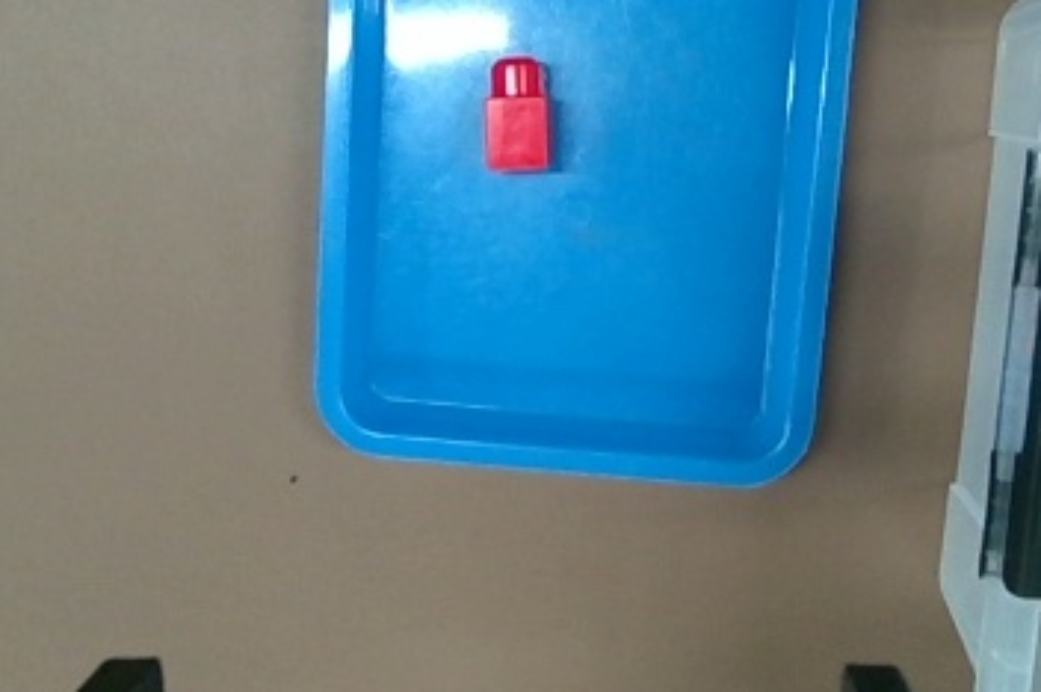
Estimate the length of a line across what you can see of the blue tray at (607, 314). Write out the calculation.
Physical size ≈ 26.7 cm
Edges: (325, 128), (842, 163)
Size in pixels = √((842 - 325)² + (163 - 128)²) = 518 px
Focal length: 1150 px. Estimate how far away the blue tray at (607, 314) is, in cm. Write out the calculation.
Depth = focal length · physical size / size in pixels = 1150 · 26.7 / 518 = 59.3 cm
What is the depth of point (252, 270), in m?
0.630
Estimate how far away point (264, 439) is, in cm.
64.5
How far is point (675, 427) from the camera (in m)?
0.630
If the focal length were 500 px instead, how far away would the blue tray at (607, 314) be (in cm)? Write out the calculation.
Depth = focal length · physical size / size in pixels = 500 · 26.7 / 518 = 25.8 cm
